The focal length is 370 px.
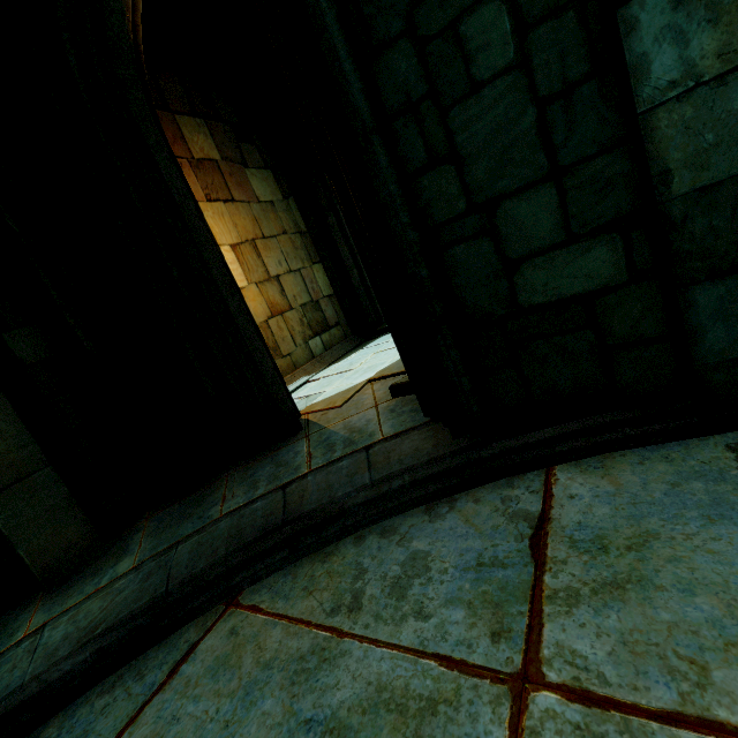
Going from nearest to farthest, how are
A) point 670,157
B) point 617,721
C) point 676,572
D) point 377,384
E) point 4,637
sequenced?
point 617,721 → point 676,572 → point 670,157 → point 4,637 → point 377,384

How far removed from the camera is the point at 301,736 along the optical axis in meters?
1.31

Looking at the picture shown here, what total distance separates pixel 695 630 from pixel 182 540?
3.13 meters

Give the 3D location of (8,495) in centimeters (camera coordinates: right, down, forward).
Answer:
(-294, 103, 301)

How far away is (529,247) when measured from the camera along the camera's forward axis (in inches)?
78.7

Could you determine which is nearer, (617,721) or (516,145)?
(617,721)

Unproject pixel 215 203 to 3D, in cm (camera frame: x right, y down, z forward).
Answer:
(-271, -291, 649)

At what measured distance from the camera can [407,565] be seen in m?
1.85

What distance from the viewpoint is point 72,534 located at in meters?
3.28

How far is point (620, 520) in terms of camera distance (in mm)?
1602

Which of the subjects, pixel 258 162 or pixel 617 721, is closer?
pixel 617 721

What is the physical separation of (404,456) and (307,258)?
647 cm

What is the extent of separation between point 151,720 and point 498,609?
62.1 inches

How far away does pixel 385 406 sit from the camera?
3982 millimetres

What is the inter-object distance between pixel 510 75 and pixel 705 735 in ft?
8.11

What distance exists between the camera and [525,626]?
1.35 m

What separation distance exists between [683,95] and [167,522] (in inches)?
175

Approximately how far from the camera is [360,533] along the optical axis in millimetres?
2236

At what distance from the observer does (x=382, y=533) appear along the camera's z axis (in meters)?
2.15

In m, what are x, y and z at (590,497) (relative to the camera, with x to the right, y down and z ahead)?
(1.07, 0.62, 1.79)

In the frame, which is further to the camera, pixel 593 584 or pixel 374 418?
pixel 374 418

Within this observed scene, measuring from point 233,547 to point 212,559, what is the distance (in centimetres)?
15

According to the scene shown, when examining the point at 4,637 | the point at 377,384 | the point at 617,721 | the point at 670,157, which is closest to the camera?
the point at 617,721
